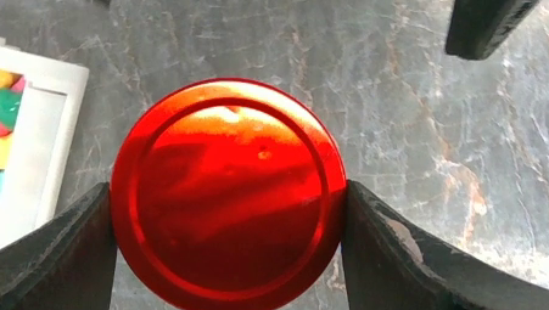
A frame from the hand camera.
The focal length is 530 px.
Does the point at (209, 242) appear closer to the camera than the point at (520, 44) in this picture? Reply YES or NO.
YES
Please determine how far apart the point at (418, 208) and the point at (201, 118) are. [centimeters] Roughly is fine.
17 cm
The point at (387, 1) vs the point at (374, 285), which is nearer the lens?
the point at (374, 285)
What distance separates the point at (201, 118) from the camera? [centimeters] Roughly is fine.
14 cm
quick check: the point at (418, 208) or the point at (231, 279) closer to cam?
the point at (231, 279)
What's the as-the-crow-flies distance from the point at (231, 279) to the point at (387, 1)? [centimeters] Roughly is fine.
18 cm
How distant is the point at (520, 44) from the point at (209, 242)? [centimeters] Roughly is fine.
20 cm
